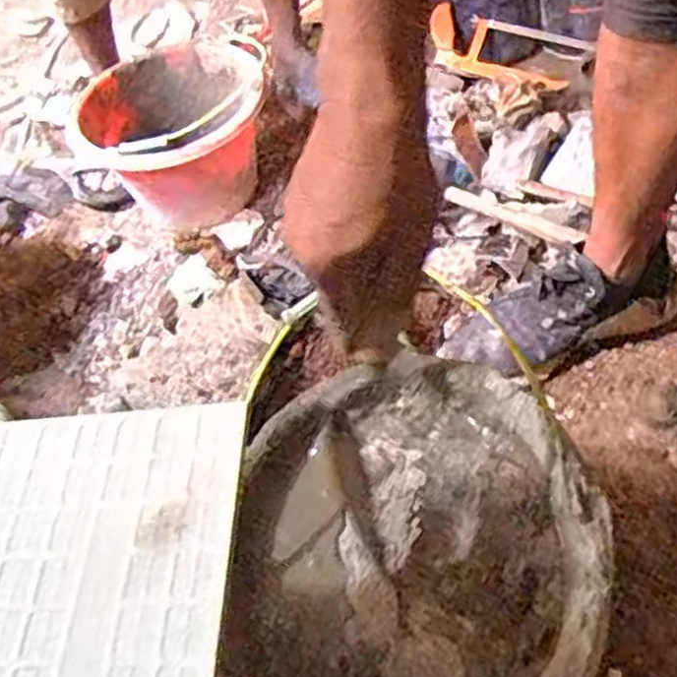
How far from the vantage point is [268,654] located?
1.911ft

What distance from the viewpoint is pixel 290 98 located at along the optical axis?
1.31 metres

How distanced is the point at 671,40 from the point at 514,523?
1.338ft

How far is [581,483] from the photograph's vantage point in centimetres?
53.1

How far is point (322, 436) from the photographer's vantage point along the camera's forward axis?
2.172 ft

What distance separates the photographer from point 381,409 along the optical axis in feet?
2.21

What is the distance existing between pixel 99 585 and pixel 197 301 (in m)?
0.58

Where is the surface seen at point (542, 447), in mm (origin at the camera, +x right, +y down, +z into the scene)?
(146, 72, 570)

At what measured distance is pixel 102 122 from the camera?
45.37 inches

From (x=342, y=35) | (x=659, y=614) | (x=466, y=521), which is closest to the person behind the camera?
(x=342, y=35)

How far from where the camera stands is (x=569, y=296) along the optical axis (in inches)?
32.48

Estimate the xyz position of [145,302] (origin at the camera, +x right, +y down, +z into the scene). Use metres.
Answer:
(-0.278, -0.059, 1.119)

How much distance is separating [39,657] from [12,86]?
139.8 centimetres

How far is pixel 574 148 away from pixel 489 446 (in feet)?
2.04

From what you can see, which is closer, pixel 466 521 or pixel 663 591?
pixel 466 521

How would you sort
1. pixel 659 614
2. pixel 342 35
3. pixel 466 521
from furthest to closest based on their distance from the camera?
pixel 659 614
pixel 466 521
pixel 342 35

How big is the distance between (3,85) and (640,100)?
4.322 ft

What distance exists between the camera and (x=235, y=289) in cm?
93.5

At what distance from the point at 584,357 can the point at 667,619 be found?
0.861 ft

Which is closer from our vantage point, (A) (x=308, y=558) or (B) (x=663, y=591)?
(A) (x=308, y=558)

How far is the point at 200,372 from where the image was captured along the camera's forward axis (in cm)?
87.2

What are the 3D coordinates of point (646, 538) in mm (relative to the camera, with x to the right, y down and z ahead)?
(270, 168, 716)
